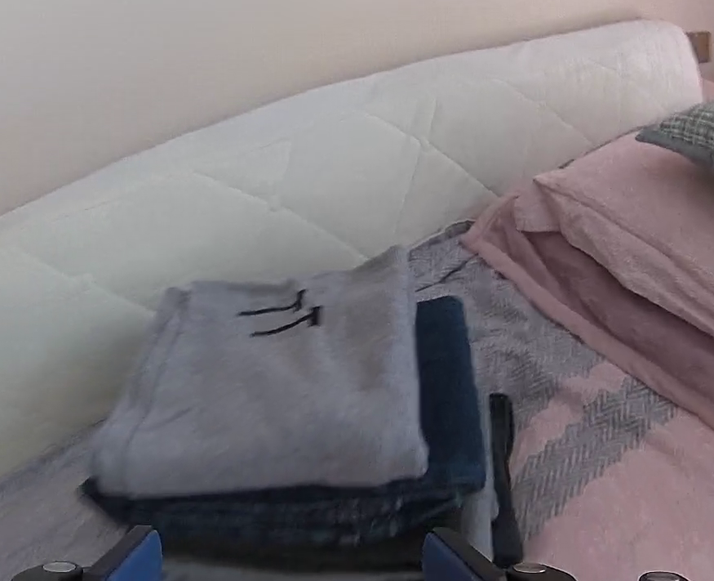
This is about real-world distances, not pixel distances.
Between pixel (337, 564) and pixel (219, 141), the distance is 51.2 centimetres.
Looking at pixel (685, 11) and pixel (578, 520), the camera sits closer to pixel (578, 520).
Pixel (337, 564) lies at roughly 40.5 centimetres from the camera.
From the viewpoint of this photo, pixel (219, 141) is 71.7 centimetres away.
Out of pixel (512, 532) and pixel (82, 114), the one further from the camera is pixel (82, 114).
